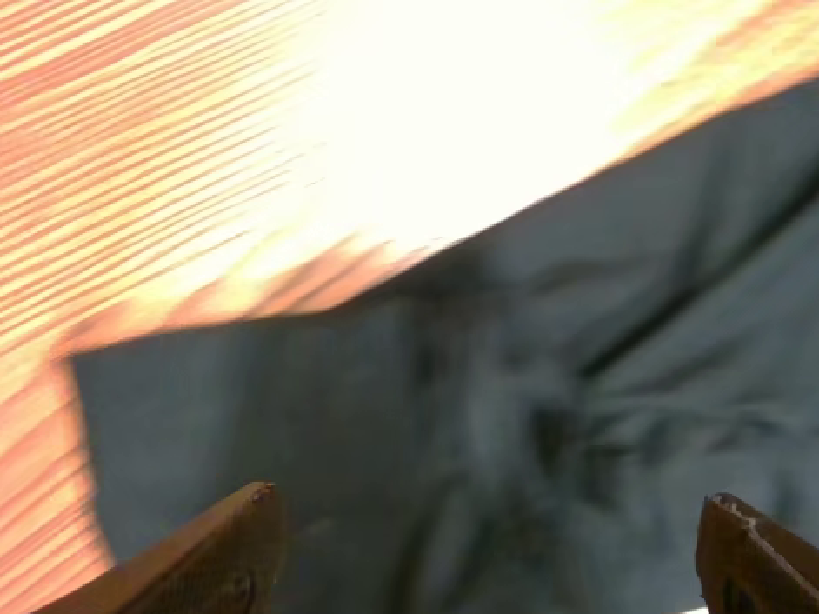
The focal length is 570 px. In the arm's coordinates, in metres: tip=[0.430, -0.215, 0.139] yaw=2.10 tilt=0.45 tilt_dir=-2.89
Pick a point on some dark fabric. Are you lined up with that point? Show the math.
Dark fabric: pixel (673, 345)
Going straight down, the gripper lands at: (449, 387)
Offset right in the picture ~ 0.098 m
Offset up in the picture ~ 0.017 m
Picture right, in the arm's axes = (cos(yaw), sin(yaw)) = (cos(2.10), sin(2.10)) = (-0.505, 0.863)
Picture up, in the arm's axes = (-sin(yaw), cos(yaw)) = (-0.863, -0.505)
Move = offset right * picture right + offset up * picture up = 0.098 * (-0.505, 0.863) + 0.017 * (-0.863, -0.505) = (-0.064, 0.076) m
New position = tip + move = (0.430, -0.215) + (-0.064, 0.076) = (0.366, -0.139) m
Distance to move = sqrt((-0.064)**2 + 0.076**2) = 0.099 m
Lined up (within 0.02 m)? 0.099 >= 0.02, so no
